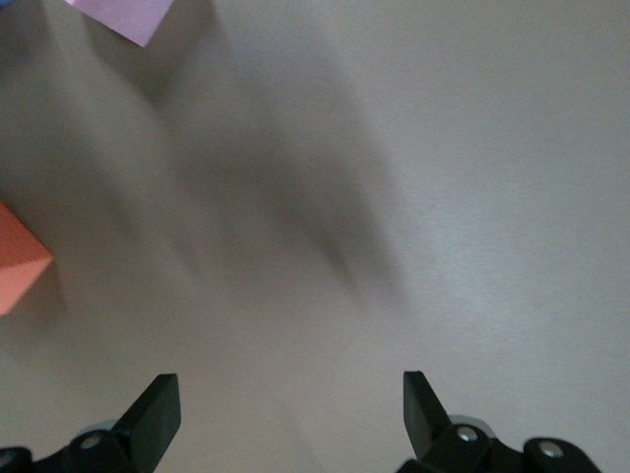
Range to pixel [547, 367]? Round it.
24cm
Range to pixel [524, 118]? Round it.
22cm
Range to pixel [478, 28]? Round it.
21cm
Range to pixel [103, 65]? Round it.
24cm
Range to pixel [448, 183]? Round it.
23cm
